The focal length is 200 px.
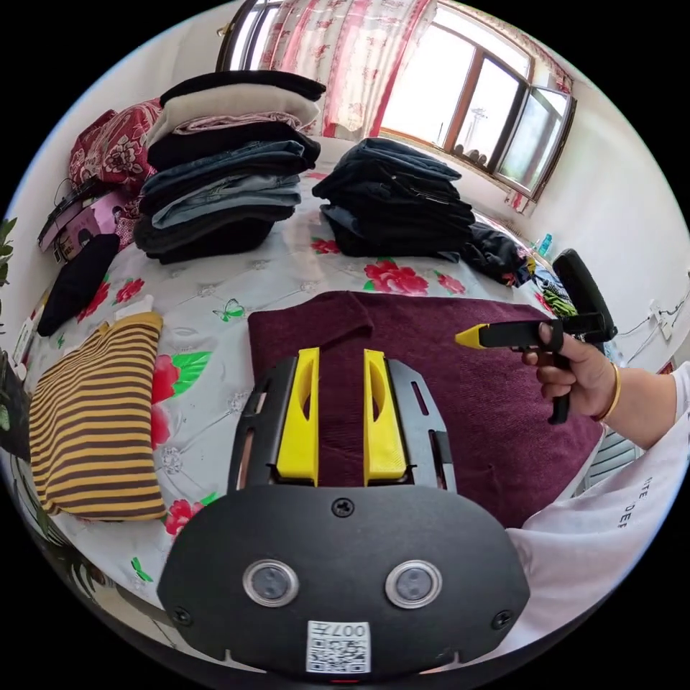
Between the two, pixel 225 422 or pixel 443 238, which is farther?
pixel 443 238

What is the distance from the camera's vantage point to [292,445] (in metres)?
0.068

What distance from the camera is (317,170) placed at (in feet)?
2.855

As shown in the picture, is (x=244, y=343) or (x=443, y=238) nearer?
(x=244, y=343)

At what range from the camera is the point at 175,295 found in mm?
250

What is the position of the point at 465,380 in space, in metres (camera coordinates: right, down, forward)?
(0.165, 0.042, 0.251)

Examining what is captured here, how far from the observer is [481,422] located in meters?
0.218

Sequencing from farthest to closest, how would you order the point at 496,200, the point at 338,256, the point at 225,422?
1. the point at 496,200
2. the point at 338,256
3. the point at 225,422

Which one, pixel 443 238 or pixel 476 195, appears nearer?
pixel 443 238

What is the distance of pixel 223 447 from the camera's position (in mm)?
163

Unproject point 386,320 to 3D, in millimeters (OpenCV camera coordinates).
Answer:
(57, -43, 286)

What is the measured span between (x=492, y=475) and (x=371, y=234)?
1.415 ft

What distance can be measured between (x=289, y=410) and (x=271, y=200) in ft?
1.166

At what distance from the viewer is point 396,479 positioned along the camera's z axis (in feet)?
0.199

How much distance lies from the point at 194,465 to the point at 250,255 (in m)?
0.350

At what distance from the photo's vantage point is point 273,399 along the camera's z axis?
0.084 m

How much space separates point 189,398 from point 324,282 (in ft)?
0.844

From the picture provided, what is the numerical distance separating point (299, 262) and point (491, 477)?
43.8cm

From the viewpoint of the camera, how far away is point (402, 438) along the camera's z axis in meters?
0.072

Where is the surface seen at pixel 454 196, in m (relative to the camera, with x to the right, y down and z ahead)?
(0.268, -0.381, 0.373)

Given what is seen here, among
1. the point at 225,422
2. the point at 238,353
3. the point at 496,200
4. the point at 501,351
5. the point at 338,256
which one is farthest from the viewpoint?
the point at 496,200

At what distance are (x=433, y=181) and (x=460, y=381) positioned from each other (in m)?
0.432

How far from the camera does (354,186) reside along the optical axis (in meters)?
0.326
